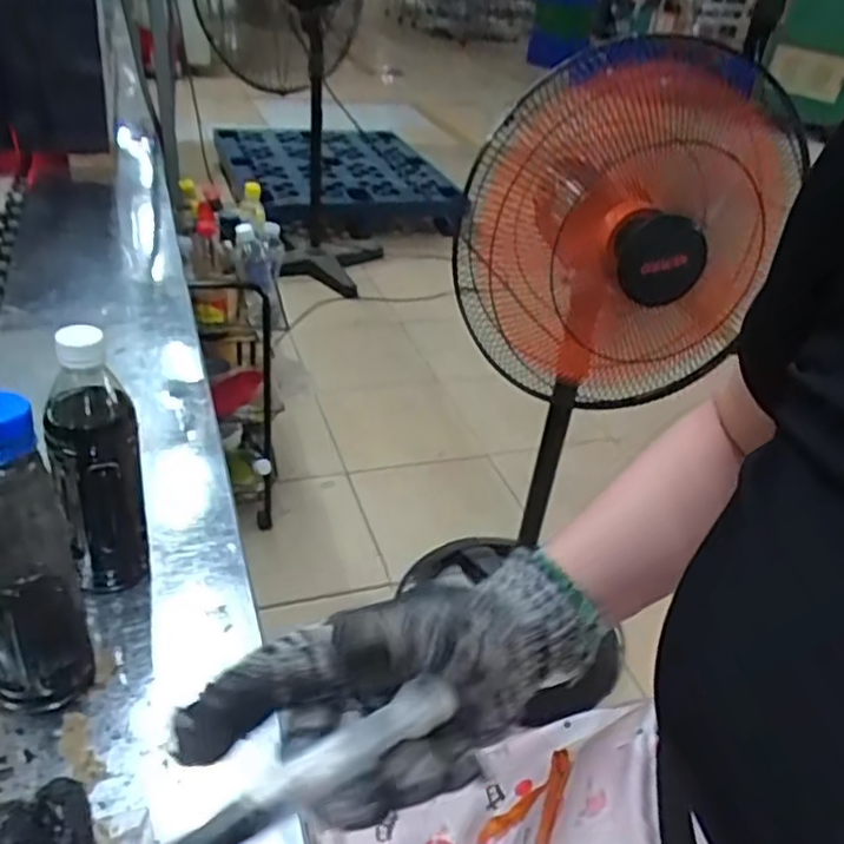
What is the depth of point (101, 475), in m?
0.53
